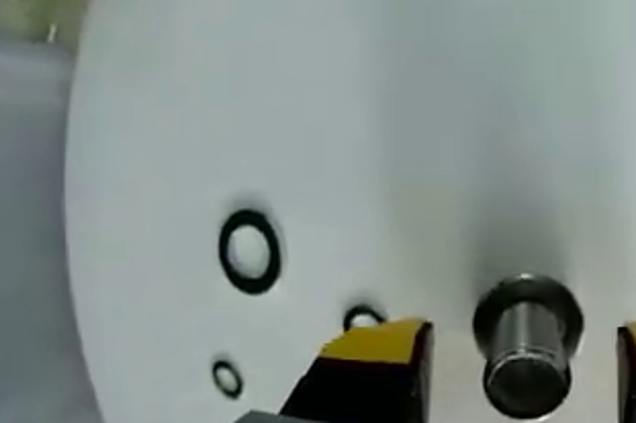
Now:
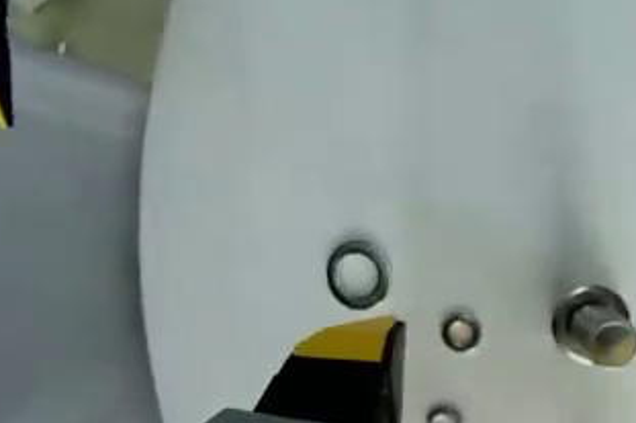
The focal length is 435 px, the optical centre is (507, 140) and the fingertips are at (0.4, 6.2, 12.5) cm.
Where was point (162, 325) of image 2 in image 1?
[93, 310]
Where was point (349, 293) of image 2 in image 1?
[243, 270]
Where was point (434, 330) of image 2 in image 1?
[341, 322]
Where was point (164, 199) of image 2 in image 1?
[86, 173]
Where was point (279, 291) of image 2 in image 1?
[194, 268]
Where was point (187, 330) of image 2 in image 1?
[117, 316]
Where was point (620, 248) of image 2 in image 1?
[592, 228]
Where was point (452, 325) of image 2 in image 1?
[357, 317]
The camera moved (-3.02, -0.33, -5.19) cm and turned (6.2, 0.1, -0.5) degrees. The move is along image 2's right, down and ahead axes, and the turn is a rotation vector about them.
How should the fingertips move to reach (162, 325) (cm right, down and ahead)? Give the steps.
Same point in image 1: (93, 310)
Lens distortion: too large to triangulate
Estimated depth ≈ 19.3 cm
Right of the camera ≈ -22.0 cm
Down from the camera ≈ 11.9 cm
From the fingertips = (right, down, depth) − fingertips = (-22.0, 11.9, 19.3) − (0.4, 6.2, 12.5) = (-22.4, 5.7, 6.8) cm
If I closed now, would that point be between the fingertips? no
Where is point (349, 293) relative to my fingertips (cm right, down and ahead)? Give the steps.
Same point in image 1: (243, 270)
Lens distortion: too large to triangulate
Estimated depth ≈ 20.0 cm
Right of the camera ≈ -8.0 cm
Down from the camera ≈ 7.7 cm
From the fingertips = (right, down, depth) − fingertips = (-8.0, 7.7, 20.0) − (0.4, 6.2, 12.5) = (-8.4, 1.5, 7.5) cm
If I closed now, would that point be between the fingertips? no
